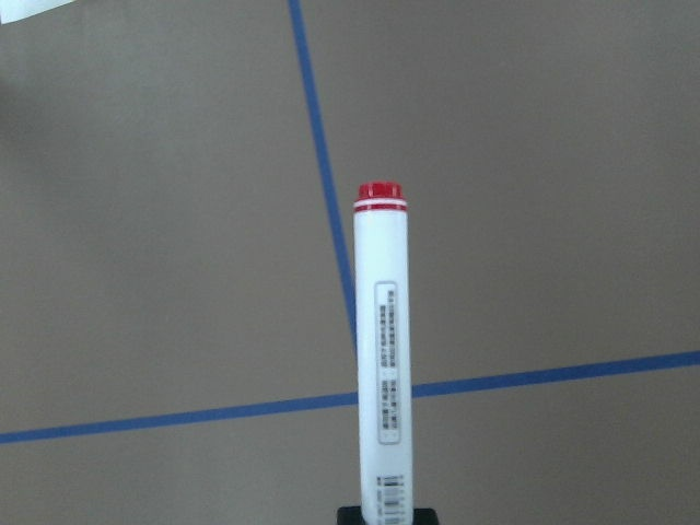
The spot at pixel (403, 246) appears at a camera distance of 5.2 inches.
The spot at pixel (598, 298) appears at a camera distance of 14.8 inches.
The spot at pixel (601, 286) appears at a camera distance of 14.8 inches.
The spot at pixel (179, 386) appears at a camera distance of 17.6 inches.
